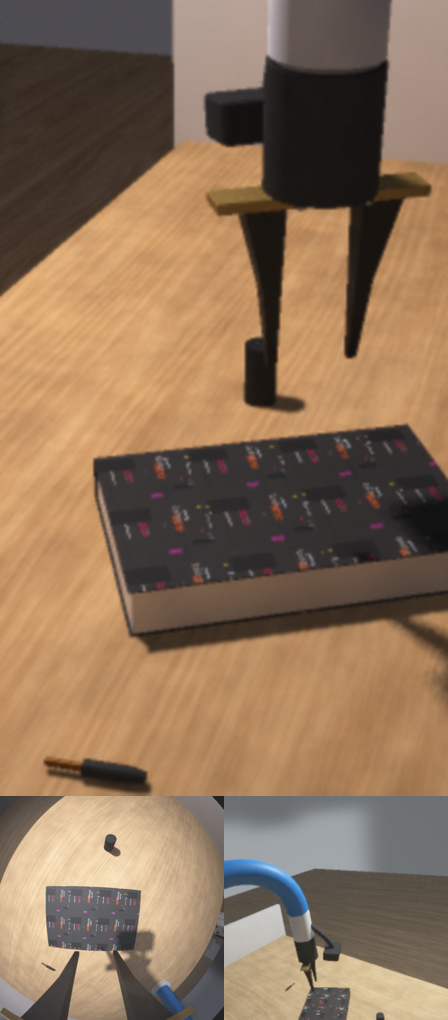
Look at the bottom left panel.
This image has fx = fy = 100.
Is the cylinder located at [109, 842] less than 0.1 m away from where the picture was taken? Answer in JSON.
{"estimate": false}

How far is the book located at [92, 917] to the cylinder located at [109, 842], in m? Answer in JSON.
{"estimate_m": 0.155}

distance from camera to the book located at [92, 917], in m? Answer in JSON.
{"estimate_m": 0.193}

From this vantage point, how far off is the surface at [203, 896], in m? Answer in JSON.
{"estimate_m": 0.288}

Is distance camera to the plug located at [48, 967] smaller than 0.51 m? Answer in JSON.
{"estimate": true}

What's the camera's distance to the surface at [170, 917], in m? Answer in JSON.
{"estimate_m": 0.261}

